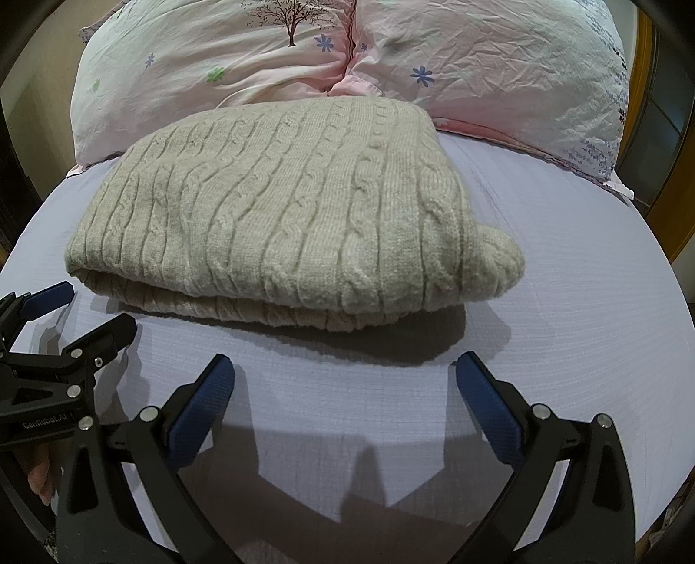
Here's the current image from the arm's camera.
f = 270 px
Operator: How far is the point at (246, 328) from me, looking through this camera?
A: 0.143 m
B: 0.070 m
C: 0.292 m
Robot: A
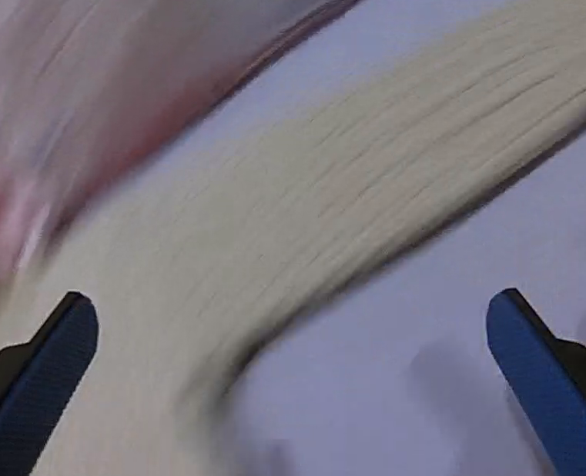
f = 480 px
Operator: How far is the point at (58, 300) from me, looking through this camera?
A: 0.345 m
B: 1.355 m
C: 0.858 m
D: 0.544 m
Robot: A
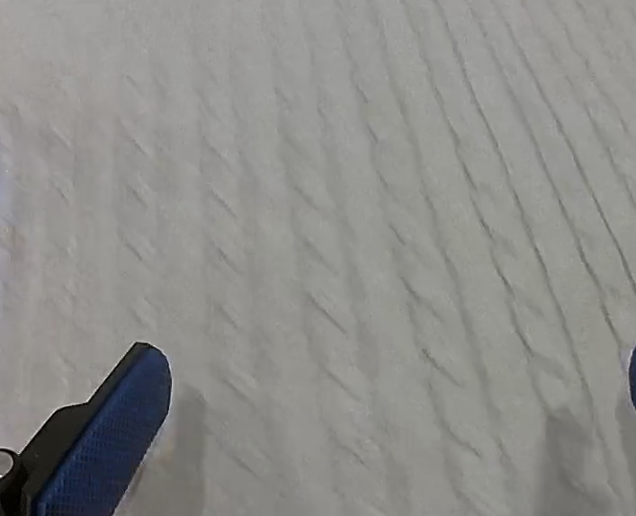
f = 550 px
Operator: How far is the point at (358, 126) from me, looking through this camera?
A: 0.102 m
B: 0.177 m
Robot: B
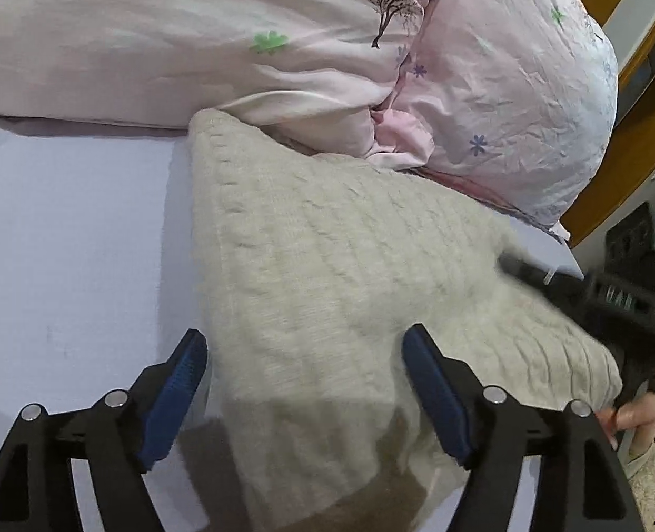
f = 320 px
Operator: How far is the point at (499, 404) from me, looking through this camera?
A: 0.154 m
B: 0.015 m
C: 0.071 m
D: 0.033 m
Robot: C
